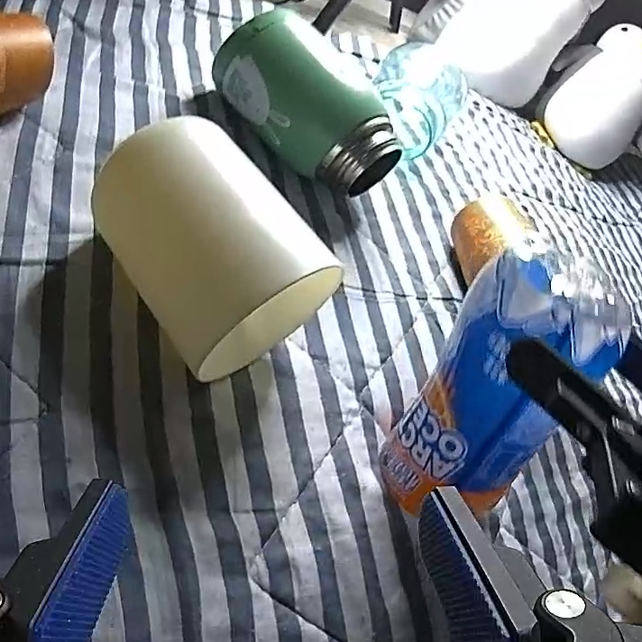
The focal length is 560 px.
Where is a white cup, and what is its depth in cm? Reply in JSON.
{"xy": [229, 270], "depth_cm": 19.7}
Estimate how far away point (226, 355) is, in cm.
22.0
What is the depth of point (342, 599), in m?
0.216
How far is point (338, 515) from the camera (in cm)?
23.6
